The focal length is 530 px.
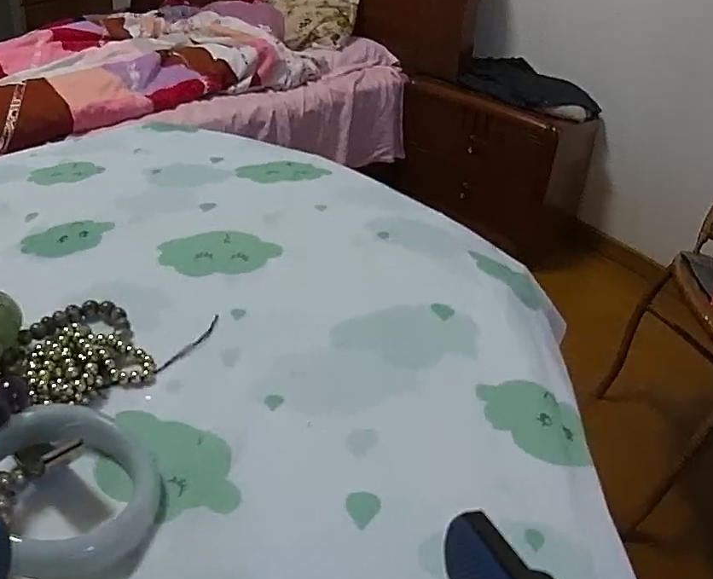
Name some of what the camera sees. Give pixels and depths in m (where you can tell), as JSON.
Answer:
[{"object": "patchwork quilt", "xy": [34, 108], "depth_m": 0.881}, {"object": "bangle", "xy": [107, 531]}]

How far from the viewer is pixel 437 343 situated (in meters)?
0.233

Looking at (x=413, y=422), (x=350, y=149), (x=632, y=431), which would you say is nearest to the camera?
(x=413, y=422)

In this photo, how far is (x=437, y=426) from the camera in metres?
0.192

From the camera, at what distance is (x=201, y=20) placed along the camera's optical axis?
1433mm

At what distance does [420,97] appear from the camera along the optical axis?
5.165ft

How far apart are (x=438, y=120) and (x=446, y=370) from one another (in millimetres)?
1475

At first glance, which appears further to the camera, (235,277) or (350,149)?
(350,149)

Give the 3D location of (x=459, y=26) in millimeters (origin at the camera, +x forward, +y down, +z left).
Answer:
(1530, -847, -376)

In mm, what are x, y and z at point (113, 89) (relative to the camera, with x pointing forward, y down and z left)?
(1036, -474, 515)

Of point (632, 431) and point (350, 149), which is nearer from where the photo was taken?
point (632, 431)

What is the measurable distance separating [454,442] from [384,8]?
178.2 cm

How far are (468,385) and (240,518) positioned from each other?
4.25 inches

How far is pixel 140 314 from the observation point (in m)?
0.243

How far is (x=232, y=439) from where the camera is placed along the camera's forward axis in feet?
0.600

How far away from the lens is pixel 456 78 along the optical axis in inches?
62.41

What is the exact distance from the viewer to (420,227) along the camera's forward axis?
327 mm

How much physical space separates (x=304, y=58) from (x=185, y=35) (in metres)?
0.370
